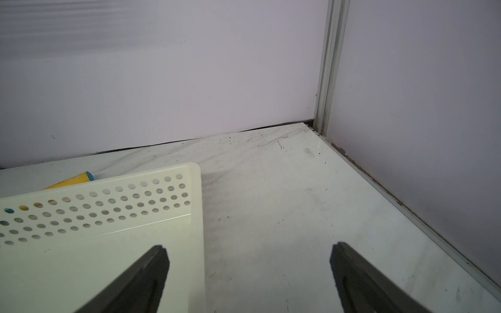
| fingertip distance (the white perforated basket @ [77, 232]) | 27 cm |
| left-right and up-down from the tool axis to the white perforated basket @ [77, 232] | left 23 cm, then down 11 cm |
